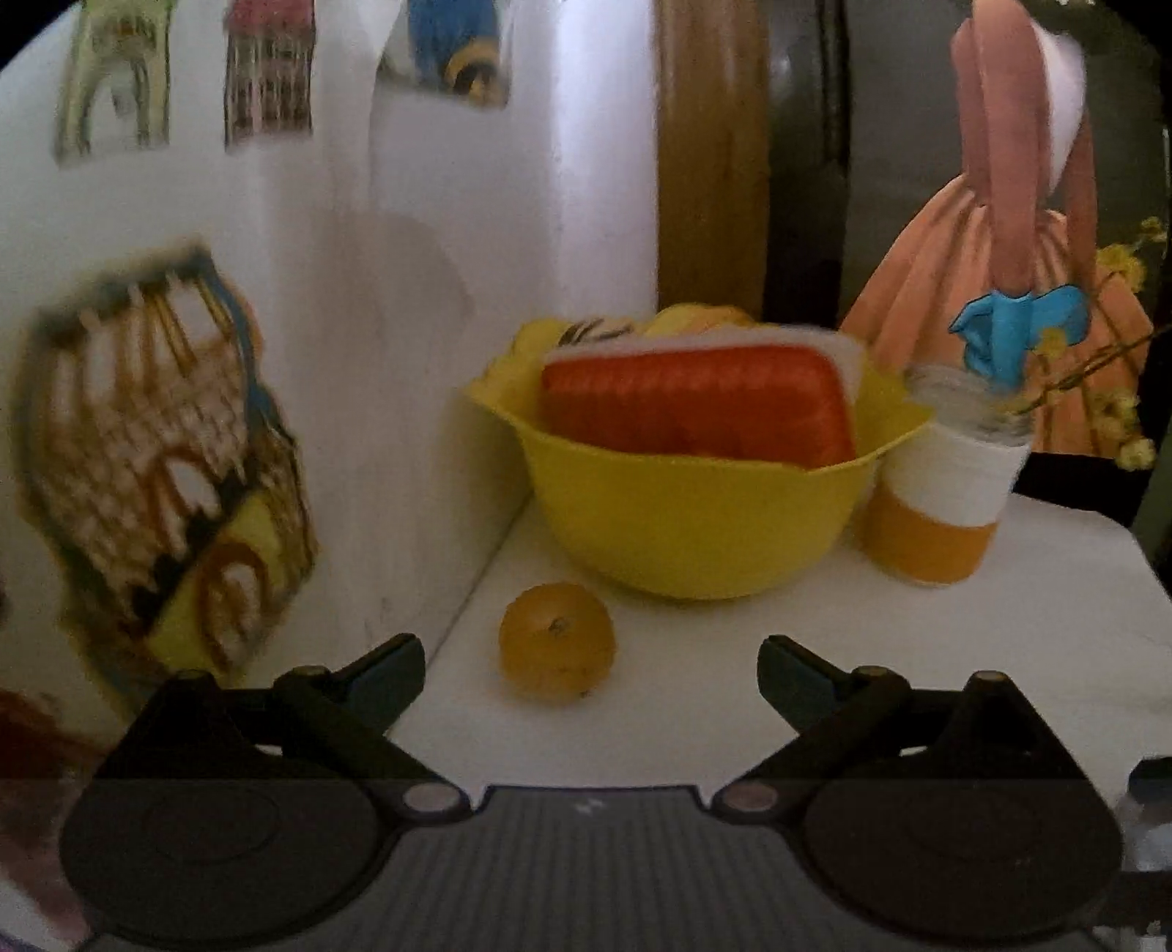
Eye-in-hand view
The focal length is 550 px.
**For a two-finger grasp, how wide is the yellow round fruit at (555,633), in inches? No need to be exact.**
around 2 inches

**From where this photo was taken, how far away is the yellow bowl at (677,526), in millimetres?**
around 204 millimetres

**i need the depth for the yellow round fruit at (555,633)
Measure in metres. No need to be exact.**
around 0.20 metres

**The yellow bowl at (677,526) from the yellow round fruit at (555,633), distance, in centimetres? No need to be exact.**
around 6 centimetres

